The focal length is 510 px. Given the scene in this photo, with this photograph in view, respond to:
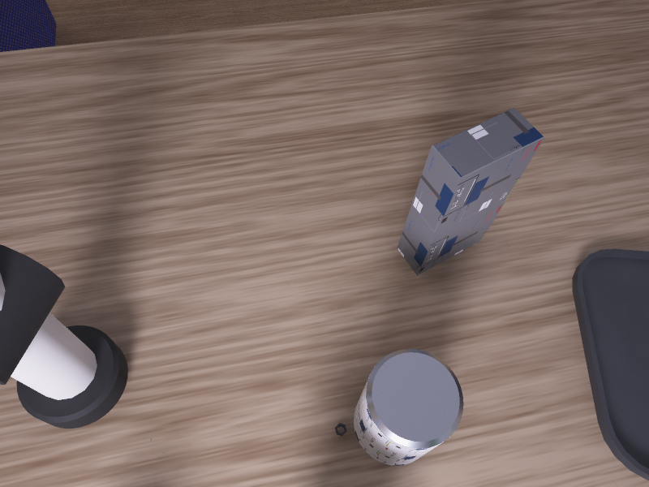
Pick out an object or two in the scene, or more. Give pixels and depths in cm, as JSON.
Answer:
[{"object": "box", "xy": [466, 187], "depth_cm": 42.8}, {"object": "can", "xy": [407, 407], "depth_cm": 38.0}]

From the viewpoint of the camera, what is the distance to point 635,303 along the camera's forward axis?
54.8 centimetres

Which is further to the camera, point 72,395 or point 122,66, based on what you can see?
point 122,66

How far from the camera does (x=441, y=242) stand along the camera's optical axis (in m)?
0.510

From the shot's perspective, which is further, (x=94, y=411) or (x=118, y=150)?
(x=118, y=150)

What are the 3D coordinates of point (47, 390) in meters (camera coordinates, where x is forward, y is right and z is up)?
(0.418, -0.226, -0.120)

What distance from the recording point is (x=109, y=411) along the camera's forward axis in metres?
0.470

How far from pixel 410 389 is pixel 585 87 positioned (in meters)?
0.552

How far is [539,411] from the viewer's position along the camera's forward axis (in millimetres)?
491

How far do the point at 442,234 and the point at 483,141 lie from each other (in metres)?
0.101

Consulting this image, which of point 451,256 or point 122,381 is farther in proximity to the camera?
point 451,256

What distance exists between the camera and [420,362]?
1.302ft

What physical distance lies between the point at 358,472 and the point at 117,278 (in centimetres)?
31.1

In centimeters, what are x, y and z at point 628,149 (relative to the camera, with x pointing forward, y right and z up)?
(66.1, 39.2, 12.1)

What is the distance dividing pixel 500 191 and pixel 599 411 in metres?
0.230

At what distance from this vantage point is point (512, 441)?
0.476 m

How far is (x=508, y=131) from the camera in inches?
17.03

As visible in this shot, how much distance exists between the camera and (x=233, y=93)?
681mm
